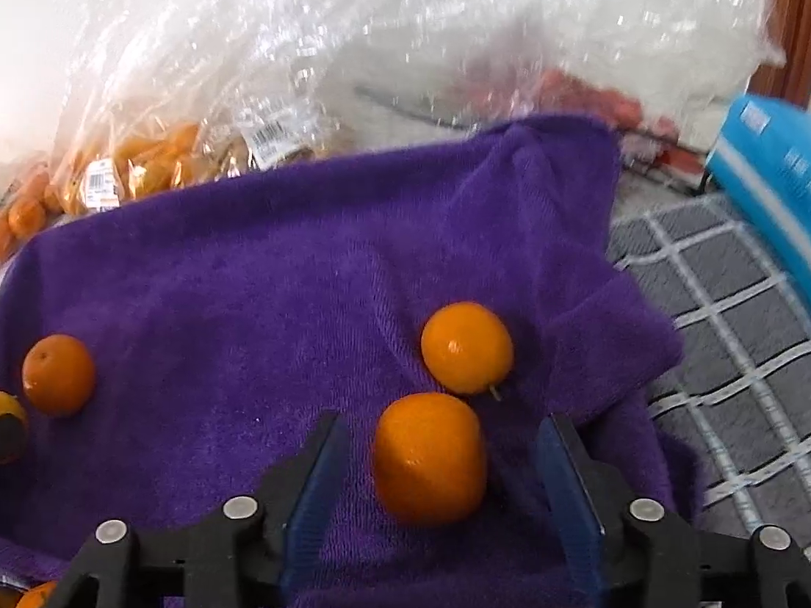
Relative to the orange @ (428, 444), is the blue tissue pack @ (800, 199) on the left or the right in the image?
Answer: right
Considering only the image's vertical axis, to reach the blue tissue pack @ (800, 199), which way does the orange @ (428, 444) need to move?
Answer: up
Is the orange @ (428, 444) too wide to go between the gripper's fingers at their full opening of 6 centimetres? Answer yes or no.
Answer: no
